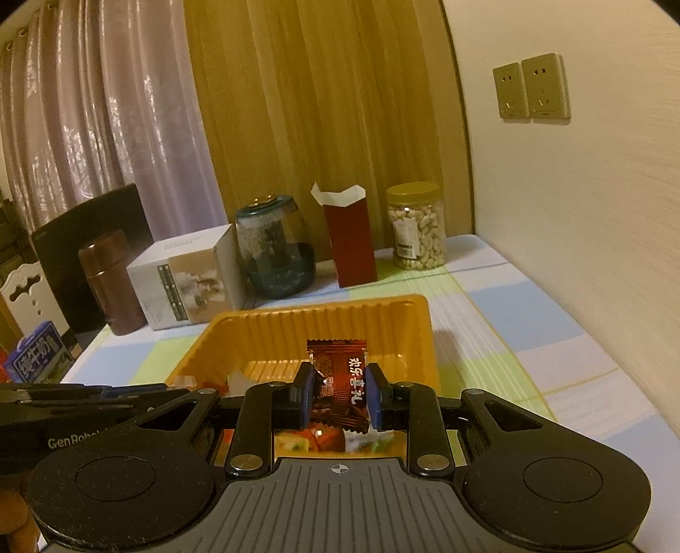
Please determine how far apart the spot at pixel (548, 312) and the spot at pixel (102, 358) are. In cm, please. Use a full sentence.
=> Between the spot at pixel (548, 312) and the spot at pixel (102, 358), the distance is 76 centimeters.
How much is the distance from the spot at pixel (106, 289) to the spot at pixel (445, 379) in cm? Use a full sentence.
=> In the real scene, the spot at pixel (106, 289) and the spot at pixel (445, 379) are separated by 61 centimeters, point to point.
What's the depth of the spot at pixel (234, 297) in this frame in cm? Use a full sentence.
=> The spot at pixel (234, 297) is at a depth of 54 centimeters.
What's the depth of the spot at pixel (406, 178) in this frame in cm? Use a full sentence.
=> The spot at pixel (406, 178) lies at roughly 60 centimeters from the camera.
